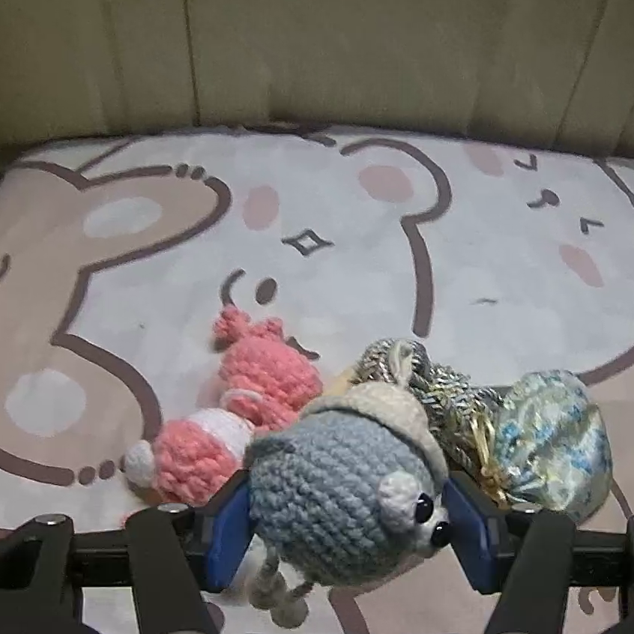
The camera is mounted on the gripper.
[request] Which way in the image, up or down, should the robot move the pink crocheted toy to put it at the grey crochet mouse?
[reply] Down.
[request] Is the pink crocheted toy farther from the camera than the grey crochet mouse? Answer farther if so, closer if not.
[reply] Farther.
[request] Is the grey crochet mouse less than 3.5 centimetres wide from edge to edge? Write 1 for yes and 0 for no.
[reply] 0
